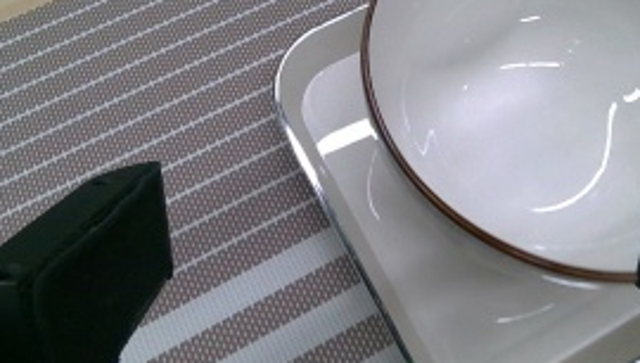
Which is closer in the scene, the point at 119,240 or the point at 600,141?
the point at 119,240

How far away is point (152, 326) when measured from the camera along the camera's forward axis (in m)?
0.182

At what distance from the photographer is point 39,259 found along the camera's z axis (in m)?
0.065

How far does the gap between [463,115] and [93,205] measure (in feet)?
0.492

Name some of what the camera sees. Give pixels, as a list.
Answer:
- bowl (589, 77)

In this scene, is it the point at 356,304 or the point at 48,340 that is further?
the point at 356,304

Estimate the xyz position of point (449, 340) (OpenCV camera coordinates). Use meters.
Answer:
(0.043, 0.052, 0.169)

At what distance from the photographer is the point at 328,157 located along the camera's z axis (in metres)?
0.195

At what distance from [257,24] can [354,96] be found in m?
0.056

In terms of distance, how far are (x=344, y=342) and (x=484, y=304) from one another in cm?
4.9

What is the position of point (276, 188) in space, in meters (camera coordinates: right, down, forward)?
(-0.016, 0.002, 0.195)

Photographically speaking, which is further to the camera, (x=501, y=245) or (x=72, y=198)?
(x=501, y=245)

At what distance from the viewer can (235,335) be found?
17.8 centimetres

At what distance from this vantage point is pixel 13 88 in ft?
0.728

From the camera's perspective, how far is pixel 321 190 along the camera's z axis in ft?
0.583

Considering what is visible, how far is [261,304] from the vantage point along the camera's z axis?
0.181 m

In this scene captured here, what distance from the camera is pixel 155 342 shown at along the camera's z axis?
0.180 metres
